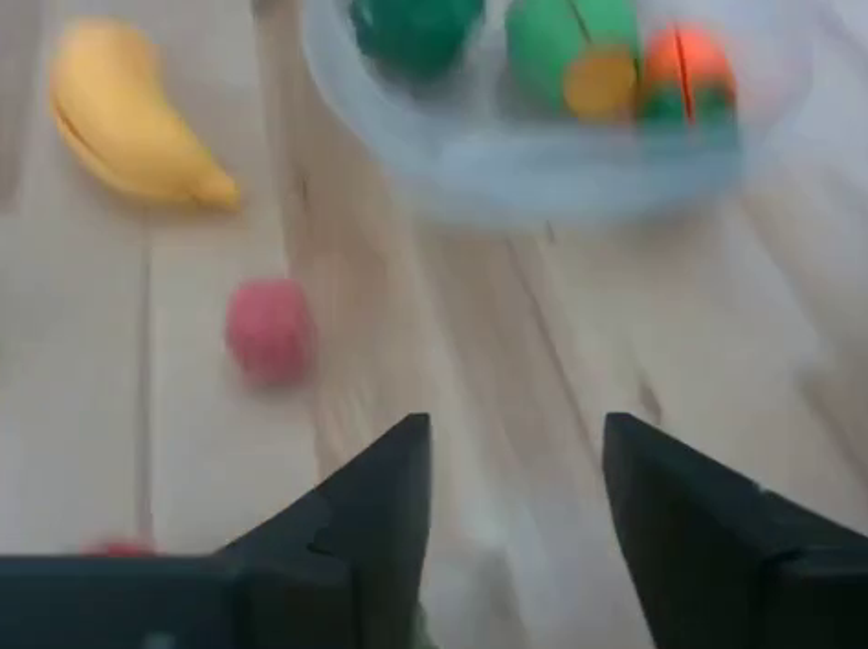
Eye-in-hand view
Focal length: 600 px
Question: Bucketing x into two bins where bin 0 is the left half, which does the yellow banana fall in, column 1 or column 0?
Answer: column 0

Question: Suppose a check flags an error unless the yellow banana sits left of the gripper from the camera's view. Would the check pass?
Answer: yes

